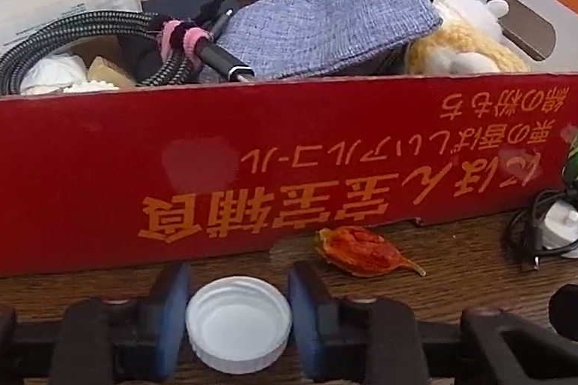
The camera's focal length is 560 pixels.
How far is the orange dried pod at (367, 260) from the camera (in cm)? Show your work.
Real size ≈ 1.6 cm
Edge pixels: (360, 276), (380, 235)
Size in pixels = √((380 - 360)² + (276 - 235)²) = 46 px
Depth = focal length × real size / size in pixels = 560 × 1.6 / 46 = 19.5 cm
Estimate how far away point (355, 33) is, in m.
0.227
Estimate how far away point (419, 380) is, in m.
0.073
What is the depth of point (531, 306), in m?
0.179
